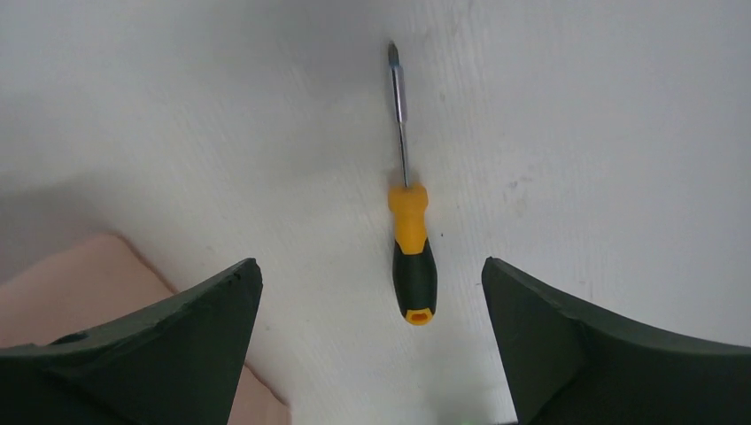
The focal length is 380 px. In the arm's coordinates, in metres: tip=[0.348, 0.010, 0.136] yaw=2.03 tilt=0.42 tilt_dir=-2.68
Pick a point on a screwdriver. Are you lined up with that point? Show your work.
Screwdriver: at (413, 252)
Where the gripper would land: (374, 161)
Error right in the picture ~ 0.027 m
Error up in the picture ~ -0.059 m
Picture right, in the arm's axes = (cos(yaw), sin(yaw)) = (cos(2.03), sin(2.03)) = (-0.443, 0.896)
Picture up, in the arm's axes = (-sin(yaw), cos(yaw)) = (-0.896, -0.443)
Move = error right * picture right + error up * picture up = 0.027 * (-0.443, 0.896) + (-0.059) * (-0.896, -0.443) = (0.041, 0.050) m
New position = tip + move = (0.348, 0.010) + (0.041, 0.050) = (0.389, 0.060) m
Distance to move = sqrt(0.041**2 + 0.050**2) = 0.065 m
Lined up (within 0.02 m)? 0.065 >= 0.02, so no
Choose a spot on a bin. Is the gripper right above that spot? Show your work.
Bin: at (80, 283)
Where the gripper would land: (374, 161)
Error right in the picture ~ -0.178 m
Error up in the picture ~ -0.055 m
Picture right, in the arm's axes = (cos(yaw), sin(yaw)) = (cos(2.03), sin(2.03)) = (-0.443, 0.896)
Picture up, in the arm's axes = (-sin(yaw), cos(yaw)) = (-0.896, -0.443)
Move = error right * picture right + error up * picture up = -0.178 * (-0.443, 0.896) + (-0.055) * (-0.896, -0.443) = (0.128, -0.135) m
New position = tip + move = (0.348, 0.010) + (0.128, -0.135) = (0.476, -0.125) m
Distance to move = sqrt(0.128**2 + (-0.135)**2) = 0.186 m
Lined up (within 0.02 m)? 0.186 >= 0.02, so no
